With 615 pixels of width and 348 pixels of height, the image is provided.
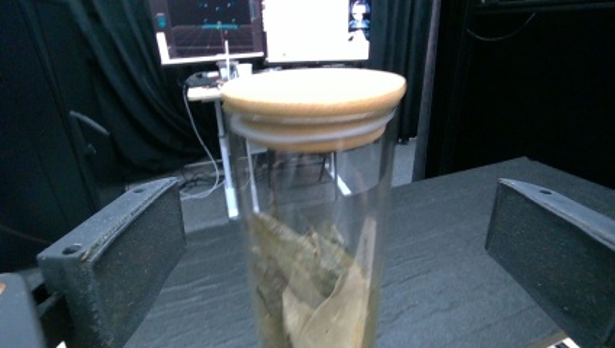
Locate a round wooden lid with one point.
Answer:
[312, 92]

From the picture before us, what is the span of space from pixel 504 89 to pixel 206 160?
1793mm

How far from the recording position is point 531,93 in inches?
46.39

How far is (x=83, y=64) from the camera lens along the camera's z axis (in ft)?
5.238

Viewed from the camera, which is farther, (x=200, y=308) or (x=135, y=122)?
(x=135, y=122)

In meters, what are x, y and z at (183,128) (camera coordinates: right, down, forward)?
(-0.807, -0.300, 2.049)

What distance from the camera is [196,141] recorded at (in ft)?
6.971

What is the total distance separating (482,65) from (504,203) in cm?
152.9

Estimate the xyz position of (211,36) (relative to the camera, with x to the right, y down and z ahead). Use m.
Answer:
(-0.509, -0.727, 1.660)

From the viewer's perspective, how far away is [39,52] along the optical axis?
3.679ft

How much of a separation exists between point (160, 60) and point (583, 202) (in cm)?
175.6

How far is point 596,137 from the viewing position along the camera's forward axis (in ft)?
3.268

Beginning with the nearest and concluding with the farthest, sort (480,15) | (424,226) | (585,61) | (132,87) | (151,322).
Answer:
(151,322), (424,226), (585,61), (480,15), (132,87)

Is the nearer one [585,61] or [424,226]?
[424,226]

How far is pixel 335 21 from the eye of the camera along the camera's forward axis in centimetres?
172.1

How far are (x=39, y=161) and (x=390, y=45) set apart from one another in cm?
205.6

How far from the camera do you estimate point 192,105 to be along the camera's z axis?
1.968 m

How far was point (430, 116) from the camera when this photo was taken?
143.6 cm
